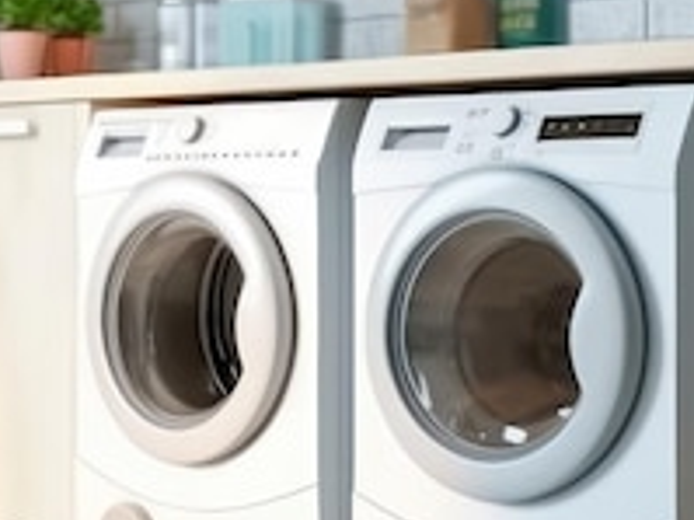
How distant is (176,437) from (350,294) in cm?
42

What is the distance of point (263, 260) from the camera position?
389 cm

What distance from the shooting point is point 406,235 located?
3.64 metres

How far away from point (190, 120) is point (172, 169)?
3.4 inches

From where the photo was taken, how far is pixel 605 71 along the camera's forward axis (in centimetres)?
347

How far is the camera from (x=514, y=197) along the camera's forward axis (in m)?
3.47

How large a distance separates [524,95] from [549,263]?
0.81 feet

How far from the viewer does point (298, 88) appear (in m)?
3.95

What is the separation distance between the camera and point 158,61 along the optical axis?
529 centimetres

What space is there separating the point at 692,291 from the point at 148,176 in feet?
3.70

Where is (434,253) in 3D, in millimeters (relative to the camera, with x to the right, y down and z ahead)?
(129, -11, 3657)

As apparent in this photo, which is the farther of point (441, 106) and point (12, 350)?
point (12, 350)

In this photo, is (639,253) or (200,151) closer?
(639,253)

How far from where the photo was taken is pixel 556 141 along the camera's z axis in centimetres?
348

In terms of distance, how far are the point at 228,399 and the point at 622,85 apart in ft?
2.85

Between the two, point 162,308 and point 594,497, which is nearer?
point 594,497

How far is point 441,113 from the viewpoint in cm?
369

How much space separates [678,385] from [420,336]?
48cm

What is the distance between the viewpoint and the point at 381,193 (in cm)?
374

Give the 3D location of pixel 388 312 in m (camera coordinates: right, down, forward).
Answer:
(0.06, 0.08, 3.69)

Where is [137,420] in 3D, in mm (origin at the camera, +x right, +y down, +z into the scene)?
(-351, 269, 4109)
